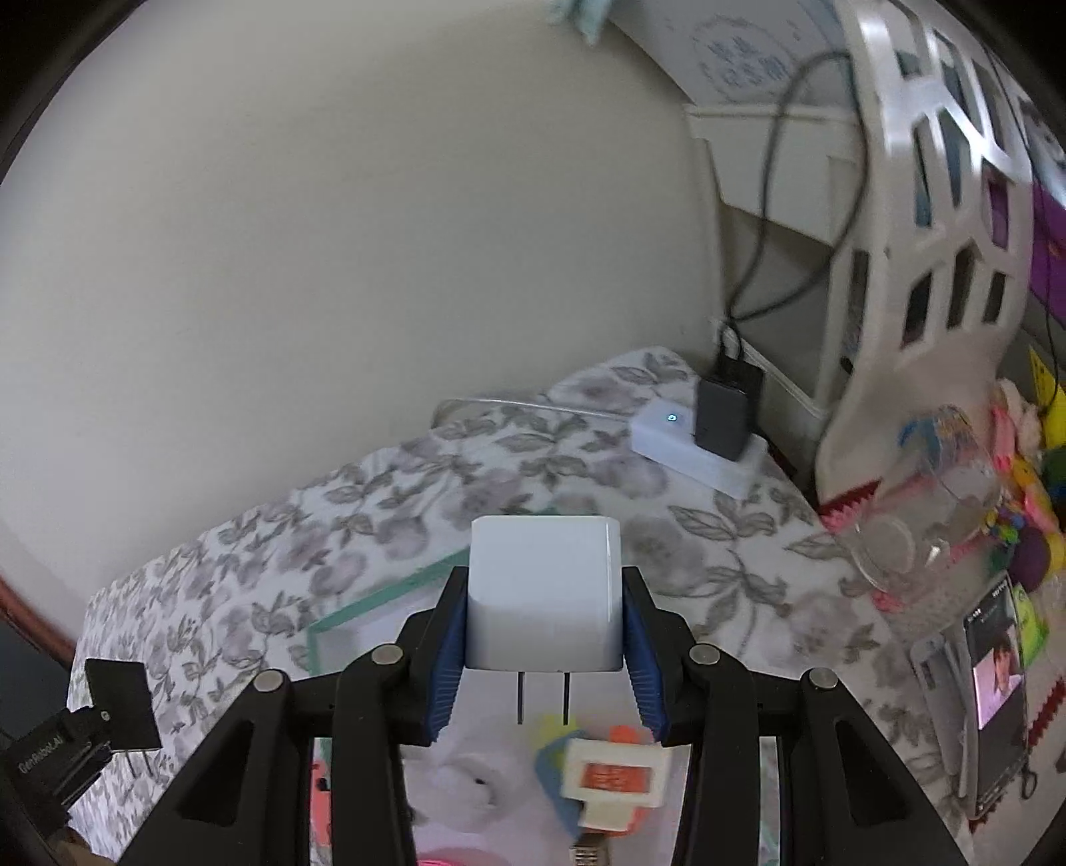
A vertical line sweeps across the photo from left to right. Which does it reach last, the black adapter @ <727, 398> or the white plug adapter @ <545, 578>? the black adapter
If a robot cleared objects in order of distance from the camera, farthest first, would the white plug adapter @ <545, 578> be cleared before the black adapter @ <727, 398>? no
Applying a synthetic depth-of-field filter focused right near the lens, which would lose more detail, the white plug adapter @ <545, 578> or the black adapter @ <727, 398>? the black adapter
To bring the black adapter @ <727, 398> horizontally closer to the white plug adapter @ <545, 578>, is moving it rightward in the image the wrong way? yes
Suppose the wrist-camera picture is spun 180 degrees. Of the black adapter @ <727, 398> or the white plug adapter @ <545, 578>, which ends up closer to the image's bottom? the black adapter
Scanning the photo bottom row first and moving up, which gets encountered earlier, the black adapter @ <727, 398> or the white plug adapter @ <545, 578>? the white plug adapter
